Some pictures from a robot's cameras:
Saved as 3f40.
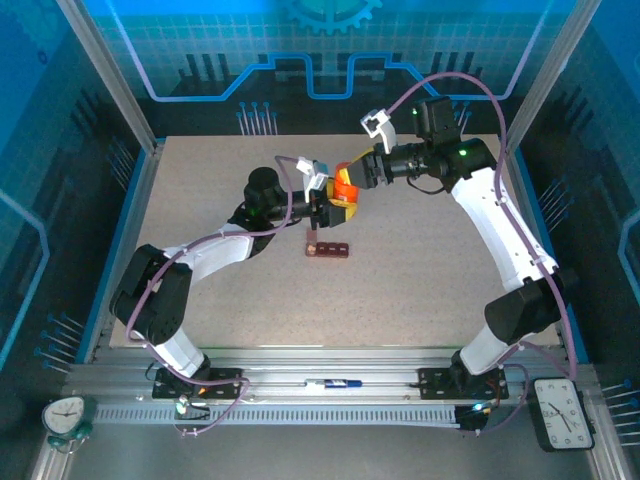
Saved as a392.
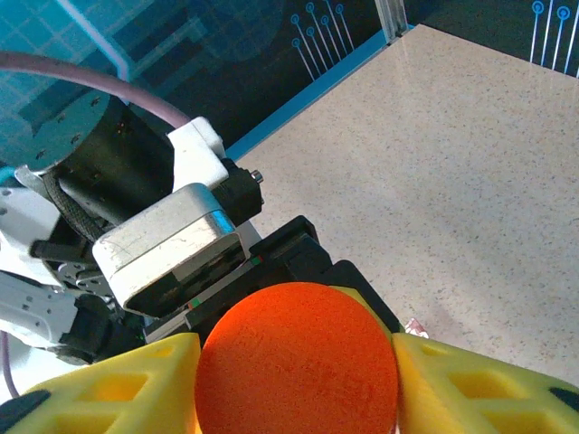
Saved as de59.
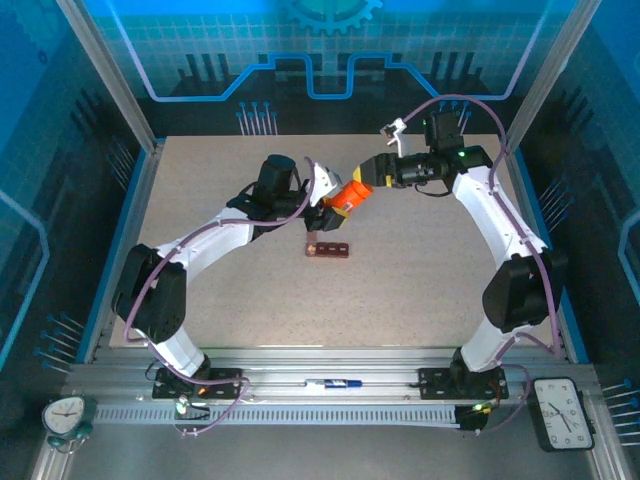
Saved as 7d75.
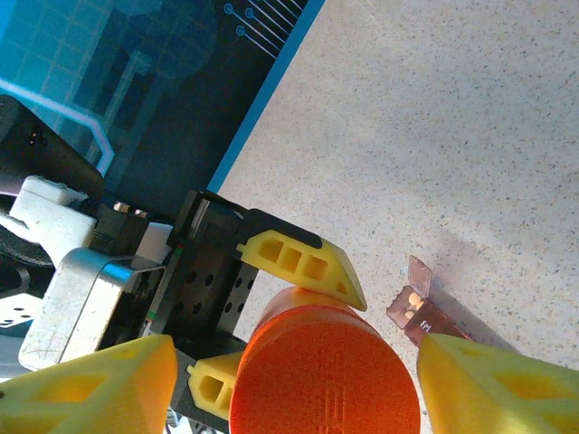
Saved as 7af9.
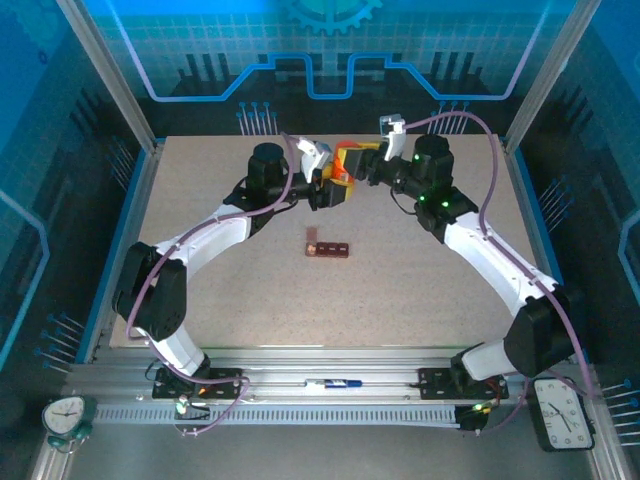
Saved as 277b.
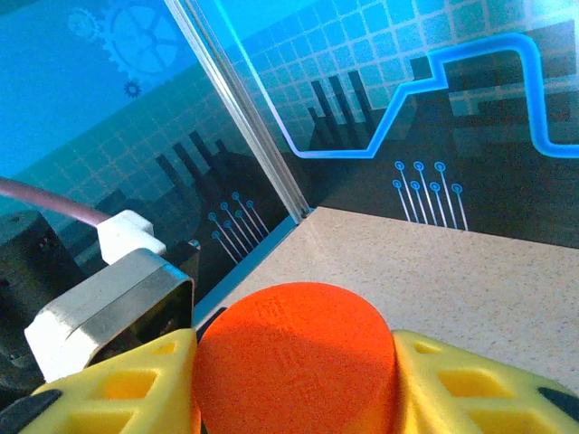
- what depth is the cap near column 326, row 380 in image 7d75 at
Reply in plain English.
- The cap near column 326, row 380 in image 7d75 appears at a camera distance of 91 millimetres.
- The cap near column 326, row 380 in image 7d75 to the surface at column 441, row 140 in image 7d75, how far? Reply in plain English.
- In the real scene, the cap near column 326, row 380 in image 7d75 and the surface at column 441, row 140 in image 7d75 are separated by 375 millimetres, point to point.
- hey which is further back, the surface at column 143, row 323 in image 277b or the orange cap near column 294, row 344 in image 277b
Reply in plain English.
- For the surface at column 143, row 323 in image 277b versus the orange cap near column 294, row 344 in image 277b, the deeper object is the surface at column 143, row 323 in image 277b.
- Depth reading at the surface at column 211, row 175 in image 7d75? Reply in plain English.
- The camera is separated from the surface at column 211, row 175 in image 7d75 by 809 millimetres.
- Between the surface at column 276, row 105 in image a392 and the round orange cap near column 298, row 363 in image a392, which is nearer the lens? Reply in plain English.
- Comparing the round orange cap near column 298, row 363 in image a392 with the surface at column 276, row 105 in image a392, the nearer to the camera is the round orange cap near column 298, row 363 in image a392.
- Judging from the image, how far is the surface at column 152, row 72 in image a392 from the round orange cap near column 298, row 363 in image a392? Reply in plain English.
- Taking depth into account, the surface at column 152, row 72 in image a392 and the round orange cap near column 298, row 363 in image a392 are 672 millimetres apart.
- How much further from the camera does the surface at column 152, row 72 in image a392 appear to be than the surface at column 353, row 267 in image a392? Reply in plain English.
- The distance from the camera to the surface at column 152, row 72 in image a392 exceeds that to the surface at column 353, row 267 in image a392 by 472 millimetres.
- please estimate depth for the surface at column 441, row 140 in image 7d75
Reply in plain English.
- The distance from the camera to the surface at column 441, row 140 in image 7d75 is 401 millimetres.
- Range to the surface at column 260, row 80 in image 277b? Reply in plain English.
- The surface at column 260, row 80 in image 277b lies at roughly 707 millimetres from the camera.
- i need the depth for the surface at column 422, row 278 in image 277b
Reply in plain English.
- Measured from the camera, the surface at column 422, row 278 in image 277b is 549 millimetres away.
